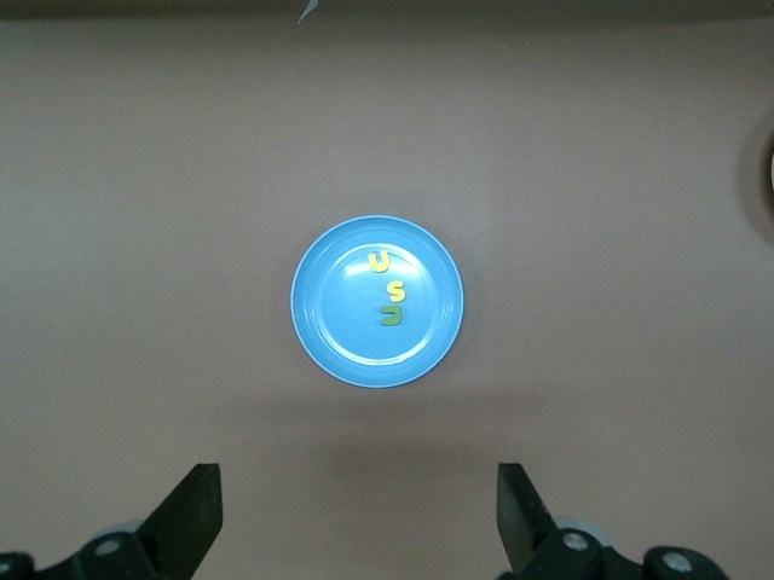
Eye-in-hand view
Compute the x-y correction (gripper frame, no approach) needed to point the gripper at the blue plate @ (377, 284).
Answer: Left 6 millimeters, up 41 millimeters.
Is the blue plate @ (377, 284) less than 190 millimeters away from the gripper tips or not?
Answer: No.
